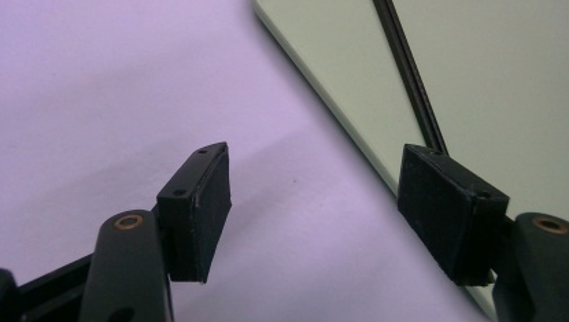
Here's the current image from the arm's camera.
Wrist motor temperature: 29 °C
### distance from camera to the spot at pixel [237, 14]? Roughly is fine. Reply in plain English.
I'd say 7 in.

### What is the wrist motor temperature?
The wrist motor temperature is 29 °C.

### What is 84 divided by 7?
12

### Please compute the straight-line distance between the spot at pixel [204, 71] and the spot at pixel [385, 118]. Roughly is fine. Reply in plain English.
About 4 in.

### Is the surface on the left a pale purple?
Yes, it is

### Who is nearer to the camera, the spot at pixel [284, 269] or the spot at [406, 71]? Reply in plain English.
The spot at pixel [284, 269] is nearer.

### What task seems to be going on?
The gripper seems to be reaching over a pale panel with its jaws open, perhaps to grasp something.

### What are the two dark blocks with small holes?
The gripper's jaws

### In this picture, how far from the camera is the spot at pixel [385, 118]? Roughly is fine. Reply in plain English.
It's about 7 in away.

